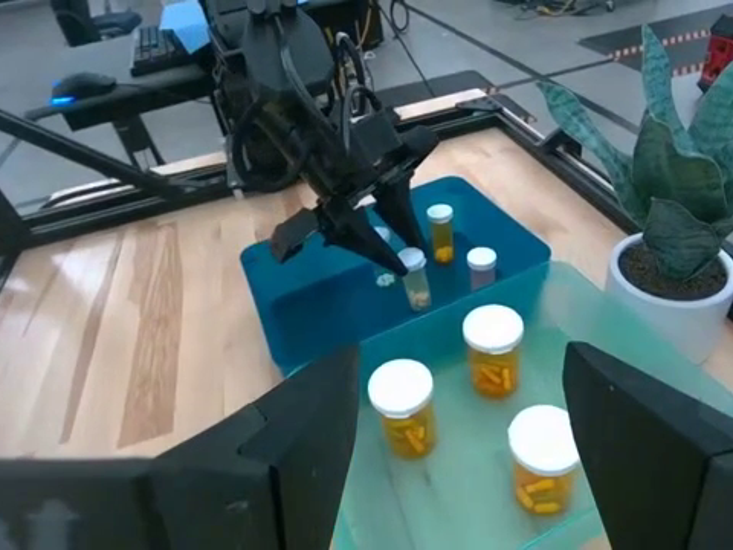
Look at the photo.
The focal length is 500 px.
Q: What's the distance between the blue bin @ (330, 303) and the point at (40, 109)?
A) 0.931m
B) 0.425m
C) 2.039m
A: A
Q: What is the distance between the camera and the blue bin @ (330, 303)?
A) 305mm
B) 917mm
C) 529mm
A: C
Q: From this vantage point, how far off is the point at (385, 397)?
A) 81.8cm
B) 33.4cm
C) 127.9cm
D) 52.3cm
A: B
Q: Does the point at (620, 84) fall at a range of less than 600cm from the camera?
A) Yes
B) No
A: A
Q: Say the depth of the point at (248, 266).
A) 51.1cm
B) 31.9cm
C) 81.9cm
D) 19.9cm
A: A
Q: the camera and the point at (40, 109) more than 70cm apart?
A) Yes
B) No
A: A
